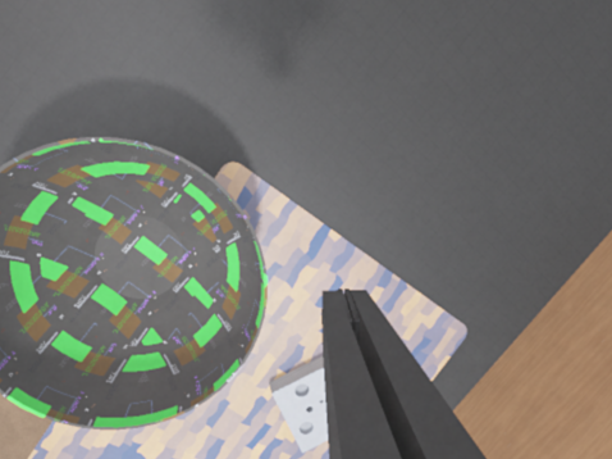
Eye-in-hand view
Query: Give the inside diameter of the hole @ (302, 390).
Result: approx. 0.7 in
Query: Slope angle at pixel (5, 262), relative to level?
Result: approx. 62 degrees
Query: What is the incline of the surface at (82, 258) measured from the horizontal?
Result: approx. 39 degrees
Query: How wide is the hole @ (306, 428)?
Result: approx. 0.7 in
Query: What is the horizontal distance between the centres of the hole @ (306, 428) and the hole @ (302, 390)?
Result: approx. 2.0 in
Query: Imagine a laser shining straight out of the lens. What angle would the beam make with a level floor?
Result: approx. 73 degrees
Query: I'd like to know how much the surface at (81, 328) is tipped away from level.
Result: approx. 49 degrees
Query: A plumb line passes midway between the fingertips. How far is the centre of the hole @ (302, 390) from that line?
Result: approx. 8.4 in
